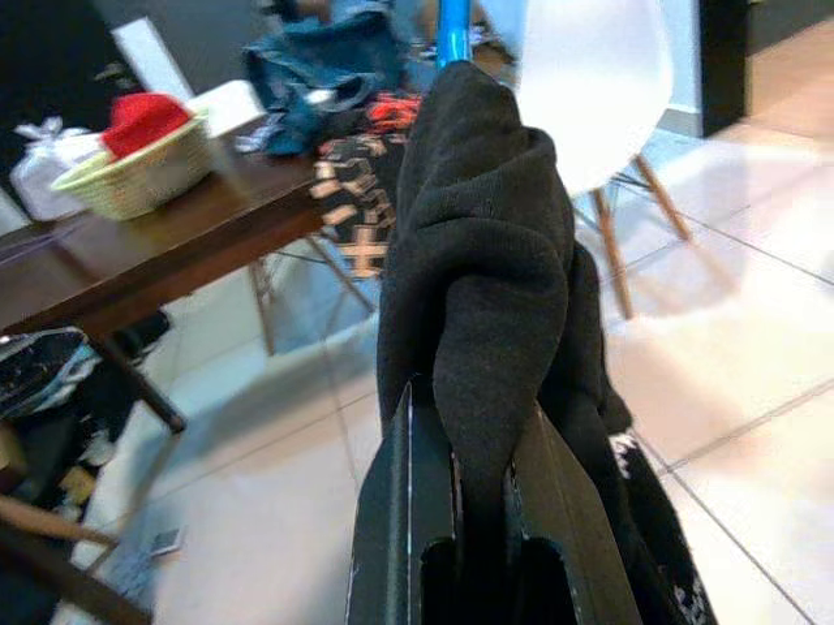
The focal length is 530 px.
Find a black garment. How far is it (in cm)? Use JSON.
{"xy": [490, 306], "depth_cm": 8.6}
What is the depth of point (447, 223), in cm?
9.3
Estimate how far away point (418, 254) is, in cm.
9.3
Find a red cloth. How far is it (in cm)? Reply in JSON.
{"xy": [143, 117], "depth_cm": 83.7}
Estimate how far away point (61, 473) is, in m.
0.884
